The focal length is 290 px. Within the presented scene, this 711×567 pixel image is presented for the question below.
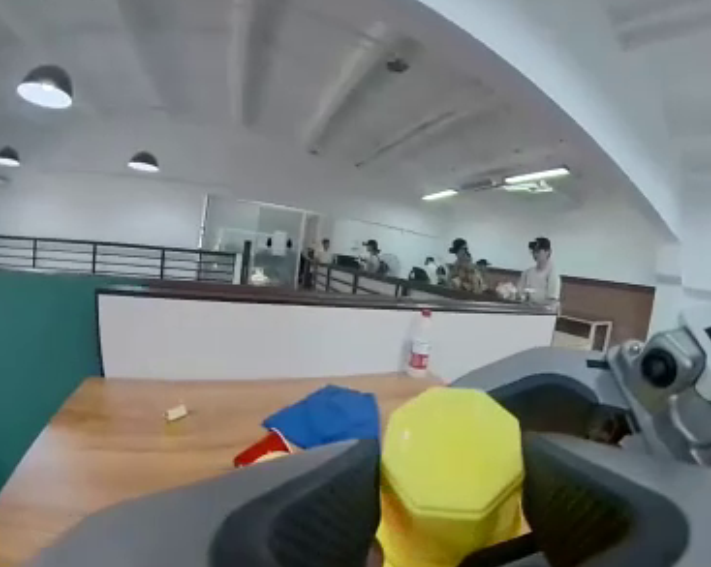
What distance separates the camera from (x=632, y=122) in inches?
61.86

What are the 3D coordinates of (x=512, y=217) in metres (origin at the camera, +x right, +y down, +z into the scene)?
(3.009, -1.359, 5.127)

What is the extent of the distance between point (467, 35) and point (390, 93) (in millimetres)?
2917

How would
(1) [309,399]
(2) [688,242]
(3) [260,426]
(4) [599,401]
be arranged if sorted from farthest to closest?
(2) [688,242] > (1) [309,399] > (3) [260,426] > (4) [599,401]

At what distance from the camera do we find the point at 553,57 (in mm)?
1154

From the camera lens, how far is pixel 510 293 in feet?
6.62

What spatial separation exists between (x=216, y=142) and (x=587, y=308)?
7.09 metres

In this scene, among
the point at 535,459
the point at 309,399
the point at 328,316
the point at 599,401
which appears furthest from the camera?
the point at 328,316

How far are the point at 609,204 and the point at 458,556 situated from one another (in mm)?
5478

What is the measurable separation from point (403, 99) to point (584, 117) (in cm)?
278.0

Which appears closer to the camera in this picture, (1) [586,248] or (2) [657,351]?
(2) [657,351]

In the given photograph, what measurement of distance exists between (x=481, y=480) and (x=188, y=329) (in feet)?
2.62

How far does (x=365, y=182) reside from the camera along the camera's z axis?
19.291 ft

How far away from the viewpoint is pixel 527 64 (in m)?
1.08

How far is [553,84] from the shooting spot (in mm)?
1159

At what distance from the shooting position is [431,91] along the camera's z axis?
3249 mm

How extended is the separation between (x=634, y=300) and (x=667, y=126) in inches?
105.19

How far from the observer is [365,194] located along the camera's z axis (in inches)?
232.25

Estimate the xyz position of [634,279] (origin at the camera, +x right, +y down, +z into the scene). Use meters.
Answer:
(4.192, -0.122, 3.166)

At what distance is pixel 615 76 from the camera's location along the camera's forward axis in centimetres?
142.5

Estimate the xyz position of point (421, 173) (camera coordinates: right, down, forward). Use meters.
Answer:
(1.221, -2.212, 5.550)

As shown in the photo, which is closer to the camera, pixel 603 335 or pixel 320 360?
pixel 320 360

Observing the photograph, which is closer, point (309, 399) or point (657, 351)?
point (657, 351)
